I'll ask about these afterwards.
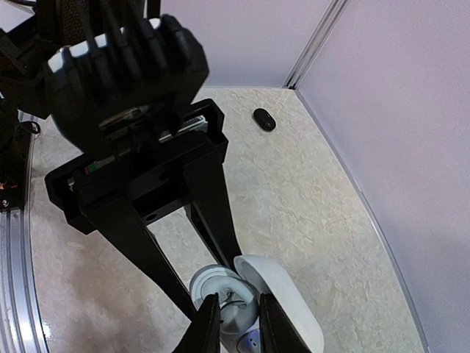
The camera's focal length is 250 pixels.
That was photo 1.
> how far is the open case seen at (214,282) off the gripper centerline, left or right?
left: 10 millimeters
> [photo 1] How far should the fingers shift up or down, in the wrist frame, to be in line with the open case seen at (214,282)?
up: 6 millimeters
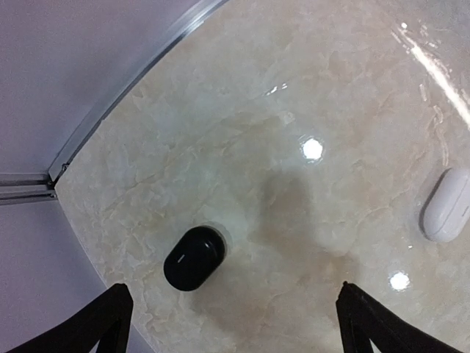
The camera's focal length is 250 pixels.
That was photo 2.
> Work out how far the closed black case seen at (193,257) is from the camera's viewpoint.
200 millimeters
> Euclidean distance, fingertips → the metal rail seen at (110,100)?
252 millimeters
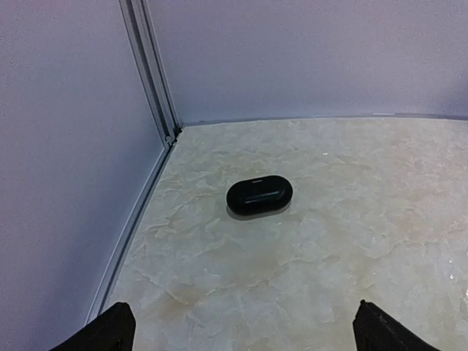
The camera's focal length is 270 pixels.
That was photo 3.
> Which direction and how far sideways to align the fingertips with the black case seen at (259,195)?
right: 15 millimeters
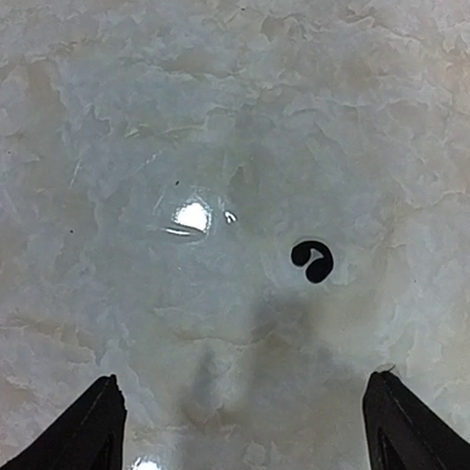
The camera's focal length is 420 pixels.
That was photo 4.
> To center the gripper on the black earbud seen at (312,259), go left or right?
right
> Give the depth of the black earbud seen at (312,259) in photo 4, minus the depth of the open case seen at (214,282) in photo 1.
155 millimeters
